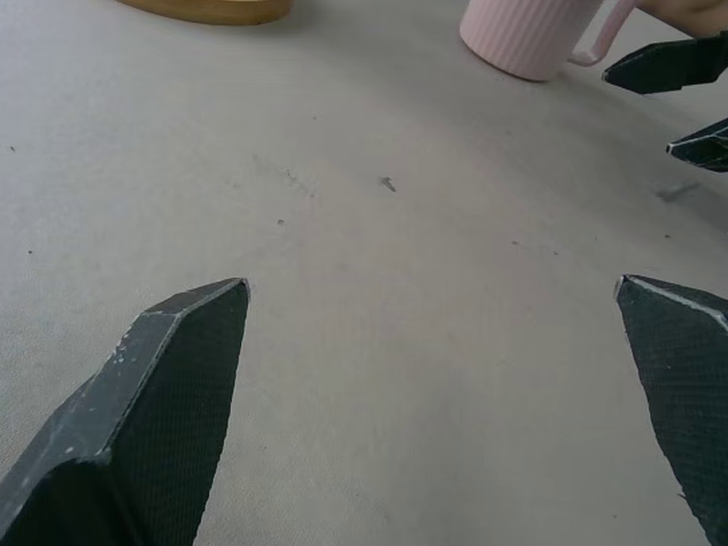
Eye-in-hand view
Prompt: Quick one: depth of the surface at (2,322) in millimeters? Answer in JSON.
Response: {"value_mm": 126}

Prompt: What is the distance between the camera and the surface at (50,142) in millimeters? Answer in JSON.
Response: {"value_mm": 170}

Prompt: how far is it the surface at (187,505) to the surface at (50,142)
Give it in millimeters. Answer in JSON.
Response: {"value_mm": 142}

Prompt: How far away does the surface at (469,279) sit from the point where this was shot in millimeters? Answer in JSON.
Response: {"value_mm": 186}

